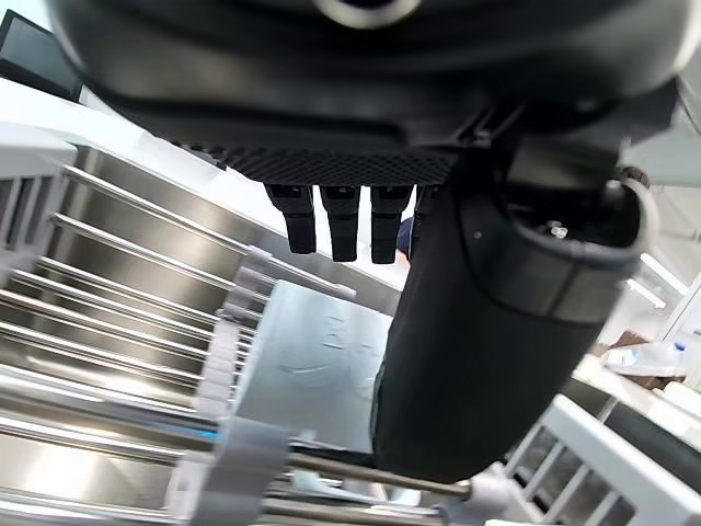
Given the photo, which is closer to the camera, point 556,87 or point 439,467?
point 556,87

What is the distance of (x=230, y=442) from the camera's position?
8.1 cm

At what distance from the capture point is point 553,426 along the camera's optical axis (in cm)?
21.9

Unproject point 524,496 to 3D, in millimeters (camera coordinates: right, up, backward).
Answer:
(100, -140, -208)

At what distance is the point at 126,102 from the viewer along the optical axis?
47mm

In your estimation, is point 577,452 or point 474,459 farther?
point 577,452

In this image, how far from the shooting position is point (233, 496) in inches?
3.31

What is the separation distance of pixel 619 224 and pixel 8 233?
0.883 feet

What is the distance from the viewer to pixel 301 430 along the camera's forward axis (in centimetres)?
10.1

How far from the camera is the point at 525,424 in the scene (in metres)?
0.06

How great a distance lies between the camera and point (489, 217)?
0.154 feet

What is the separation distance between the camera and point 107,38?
4.0 centimetres

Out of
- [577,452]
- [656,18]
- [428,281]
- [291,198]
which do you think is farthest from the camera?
[577,452]

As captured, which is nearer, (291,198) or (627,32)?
(627,32)

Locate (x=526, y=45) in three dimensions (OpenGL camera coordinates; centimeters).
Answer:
(1.8, 2.7, -3.8)

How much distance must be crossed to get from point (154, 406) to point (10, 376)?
0.03 metres

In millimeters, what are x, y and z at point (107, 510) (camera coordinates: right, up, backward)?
(-72, -64, -88)

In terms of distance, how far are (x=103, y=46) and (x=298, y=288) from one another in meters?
0.09

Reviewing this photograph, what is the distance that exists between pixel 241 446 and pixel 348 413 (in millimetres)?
34

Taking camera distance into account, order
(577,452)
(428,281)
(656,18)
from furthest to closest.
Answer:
(577,452) > (428,281) > (656,18)

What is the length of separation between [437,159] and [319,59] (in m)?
0.03

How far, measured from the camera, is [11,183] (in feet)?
0.54

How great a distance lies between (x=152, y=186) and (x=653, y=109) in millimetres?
327
